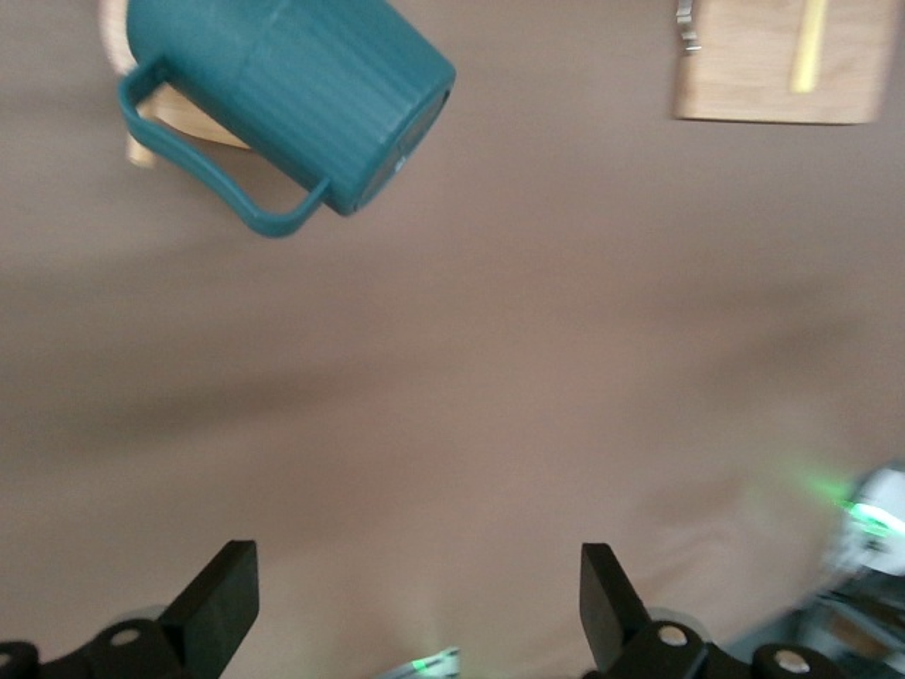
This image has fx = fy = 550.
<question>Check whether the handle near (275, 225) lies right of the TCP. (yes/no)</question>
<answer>No.</answer>
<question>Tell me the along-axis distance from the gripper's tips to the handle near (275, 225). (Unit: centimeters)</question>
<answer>10.0cm.</answer>
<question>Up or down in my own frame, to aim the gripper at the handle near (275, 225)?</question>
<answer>Up.</answer>
